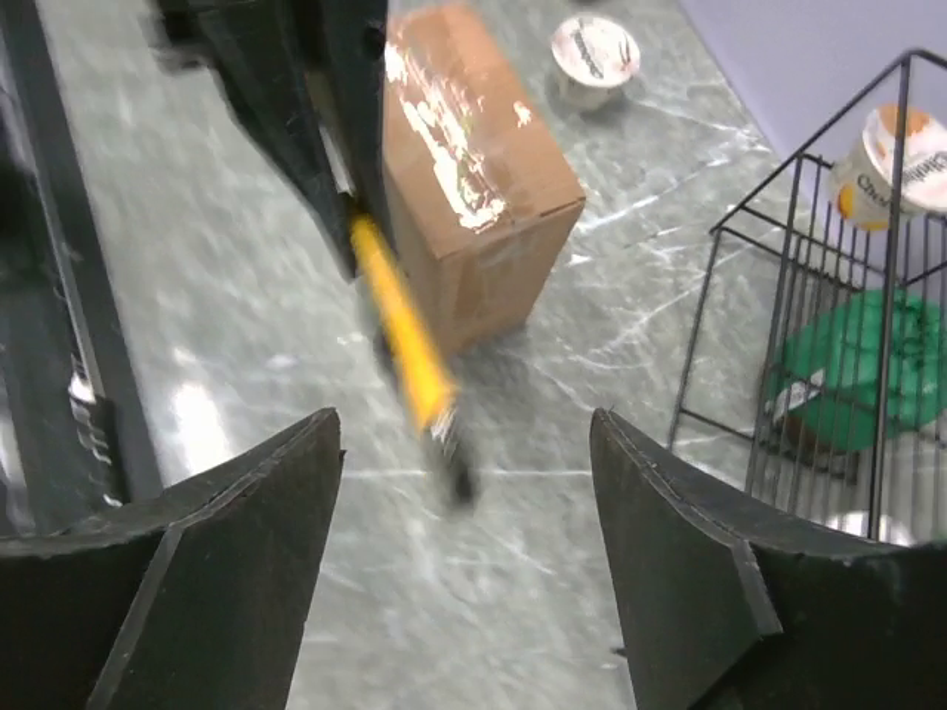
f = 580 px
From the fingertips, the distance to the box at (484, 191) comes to 21.9 cm.
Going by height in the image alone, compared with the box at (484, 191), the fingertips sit lower.
